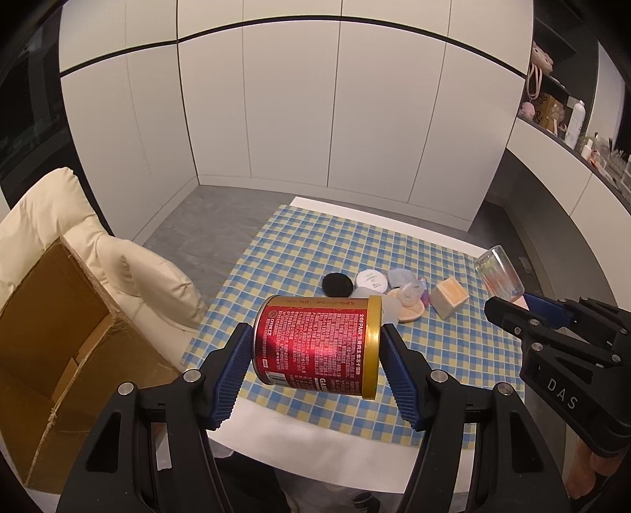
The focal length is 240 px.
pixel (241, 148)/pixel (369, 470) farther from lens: pixel (241, 148)
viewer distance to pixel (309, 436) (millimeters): 258
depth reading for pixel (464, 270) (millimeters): 456
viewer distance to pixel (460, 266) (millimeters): 464
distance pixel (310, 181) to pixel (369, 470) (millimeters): 1337
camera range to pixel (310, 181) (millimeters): 1327
